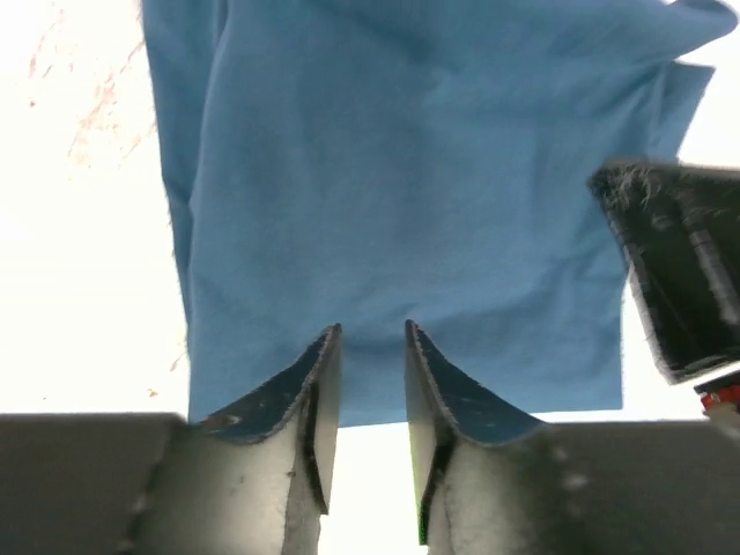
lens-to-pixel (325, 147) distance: 20 centimeters
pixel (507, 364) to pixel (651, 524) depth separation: 21 centimeters
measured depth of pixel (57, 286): 20 centimeters
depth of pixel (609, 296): 26 centimeters
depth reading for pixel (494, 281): 23 centimeters
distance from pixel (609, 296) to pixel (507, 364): 8 centimeters
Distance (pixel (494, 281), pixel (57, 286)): 21 centimeters
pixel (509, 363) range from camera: 24 centimeters
